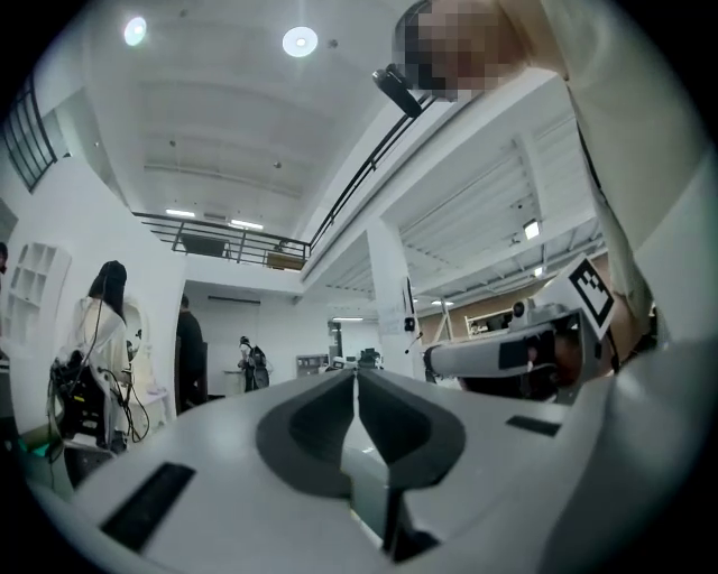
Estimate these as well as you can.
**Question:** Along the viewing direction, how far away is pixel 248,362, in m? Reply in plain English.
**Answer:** The distance from the camera to pixel 248,362 is 2.76 m.

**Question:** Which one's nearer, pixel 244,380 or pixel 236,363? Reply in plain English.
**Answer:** Comparing how far pixel 244,380 and pixel 236,363 are from the camera, the nearer is pixel 244,380.

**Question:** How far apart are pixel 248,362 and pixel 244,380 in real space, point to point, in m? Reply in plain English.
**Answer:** Measured in 3D, the distance from pixel 248,362 to pixel 244,380 is 0.48 m.

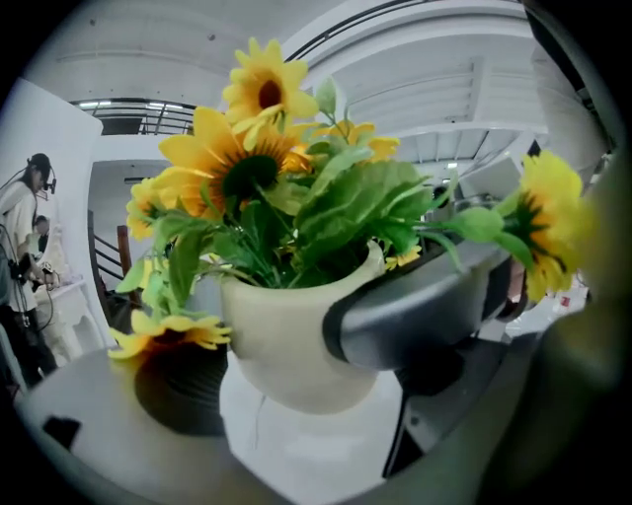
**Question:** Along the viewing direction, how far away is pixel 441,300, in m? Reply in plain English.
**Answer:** The distance from the camera to pixel 441,300 is 0.15 m.

